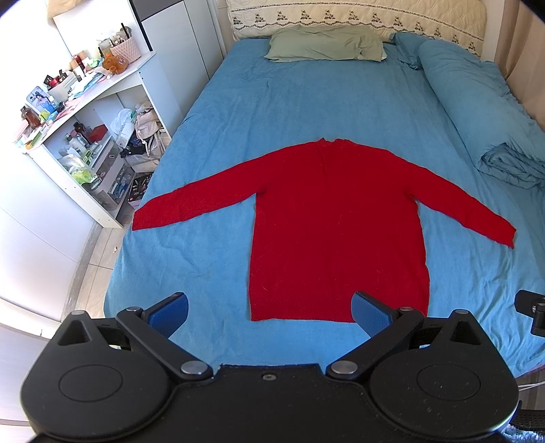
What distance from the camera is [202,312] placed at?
55.1cm

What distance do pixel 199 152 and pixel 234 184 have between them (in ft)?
0.72

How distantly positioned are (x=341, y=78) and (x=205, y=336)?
1161 millimetres

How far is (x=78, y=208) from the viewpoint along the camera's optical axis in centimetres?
112.5

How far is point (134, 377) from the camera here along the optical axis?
0.05 m

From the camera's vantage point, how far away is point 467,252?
53.2 centimetres

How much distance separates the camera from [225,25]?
4.532 feet

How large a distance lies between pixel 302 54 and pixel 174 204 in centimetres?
106.8

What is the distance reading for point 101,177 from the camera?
104.4 centimetres

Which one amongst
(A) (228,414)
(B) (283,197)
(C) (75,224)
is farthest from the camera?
(C) (75,224)

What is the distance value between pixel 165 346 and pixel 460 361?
0.09 metres

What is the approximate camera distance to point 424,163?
0.69 metres

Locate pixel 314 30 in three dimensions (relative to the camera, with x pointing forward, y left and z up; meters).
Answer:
(1.115, -0.248, 1.186)

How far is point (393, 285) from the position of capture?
1.731 feet

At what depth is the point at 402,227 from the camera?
23.17 inches

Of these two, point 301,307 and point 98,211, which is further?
point 98,211

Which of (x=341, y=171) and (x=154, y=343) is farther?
(x=341, y=171)

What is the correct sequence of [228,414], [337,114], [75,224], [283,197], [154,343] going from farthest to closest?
1. [75,224]
2. [337,114]
3. [283,197]
4. [154,343]
5. [228,414]

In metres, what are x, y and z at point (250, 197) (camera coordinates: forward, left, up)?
(0.696, 0.060, 0.104)

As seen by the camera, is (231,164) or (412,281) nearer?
(412,281)

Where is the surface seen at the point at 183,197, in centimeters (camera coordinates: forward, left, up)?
(70.9, 26.0, 11.1)

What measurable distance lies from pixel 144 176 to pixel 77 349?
4.940 feet

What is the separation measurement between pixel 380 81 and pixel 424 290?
0.97m
